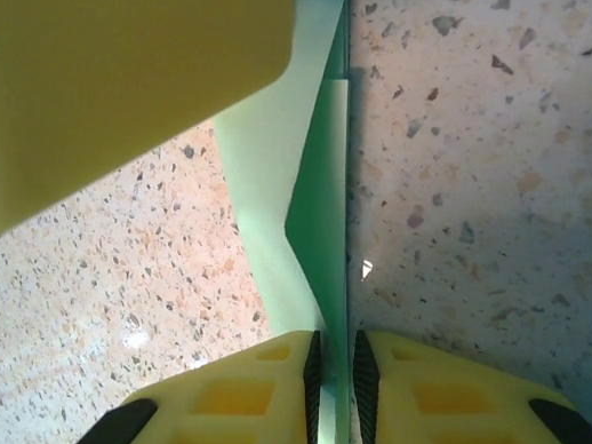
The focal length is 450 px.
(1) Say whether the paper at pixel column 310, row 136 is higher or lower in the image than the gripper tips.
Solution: higher
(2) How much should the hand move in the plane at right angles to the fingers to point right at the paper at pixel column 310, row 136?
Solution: left 0.2 inches / up 1.6 inches
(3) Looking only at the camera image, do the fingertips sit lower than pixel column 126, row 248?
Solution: yes
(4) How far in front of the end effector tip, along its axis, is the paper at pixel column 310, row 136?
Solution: 0.7 inches
